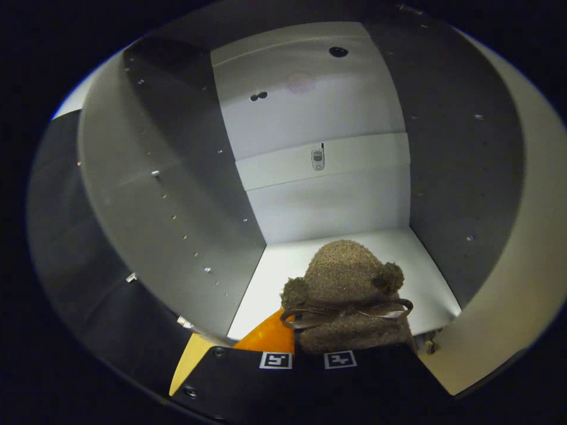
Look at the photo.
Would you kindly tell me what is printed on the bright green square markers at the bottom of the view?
The square markers are actually black and white, and they carry blocky patterns.
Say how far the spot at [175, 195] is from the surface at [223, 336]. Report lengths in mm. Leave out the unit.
238
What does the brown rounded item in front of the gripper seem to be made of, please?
It seems to be made of a soft, fuzzy fabric such as knit or wool.
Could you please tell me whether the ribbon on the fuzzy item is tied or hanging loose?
The ribbon appears to be tied in a bow.
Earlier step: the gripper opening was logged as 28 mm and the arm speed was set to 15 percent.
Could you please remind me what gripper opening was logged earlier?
28 mm
